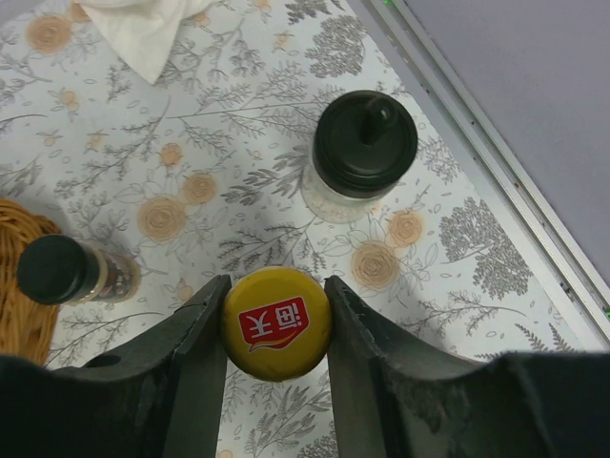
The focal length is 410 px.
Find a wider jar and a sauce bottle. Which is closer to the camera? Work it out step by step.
Wider jar: at (364, 143), depth ≈ 24.0 cm
Sauce bottle: at (275, 326), depth ≈ 11.6 cm
Comparison: 11.6 < 24.0
Answer: sauce bottle
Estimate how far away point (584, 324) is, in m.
0.35
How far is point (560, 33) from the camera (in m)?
0.30
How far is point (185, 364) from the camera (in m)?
0.07
